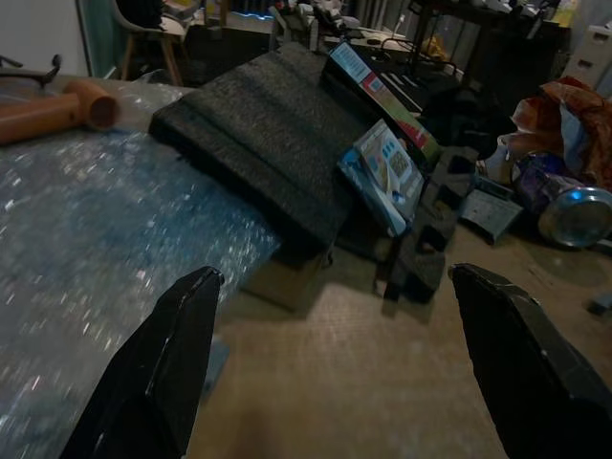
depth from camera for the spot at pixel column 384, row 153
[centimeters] 32.0
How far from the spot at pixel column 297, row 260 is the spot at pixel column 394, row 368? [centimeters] 10.0
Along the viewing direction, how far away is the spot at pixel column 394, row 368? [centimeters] 22.5
